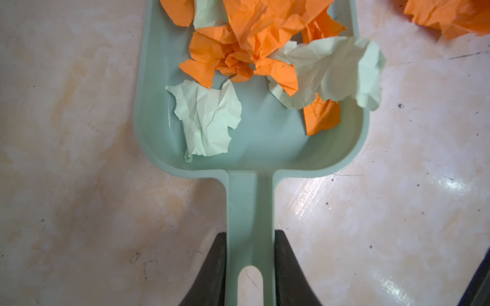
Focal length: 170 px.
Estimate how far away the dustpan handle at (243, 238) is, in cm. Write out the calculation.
Actual span: about 2.2 cm
Opposite edges: (227, 238), (273, 238)
Span in the image = 273 - 227 = 46 px
Depth = focal length * actual span / span in the image = 170 * 2.2 / 46 = 8.1 cm
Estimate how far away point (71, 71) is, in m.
0.129
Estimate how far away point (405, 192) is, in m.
0.136
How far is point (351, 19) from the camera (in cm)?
12.0
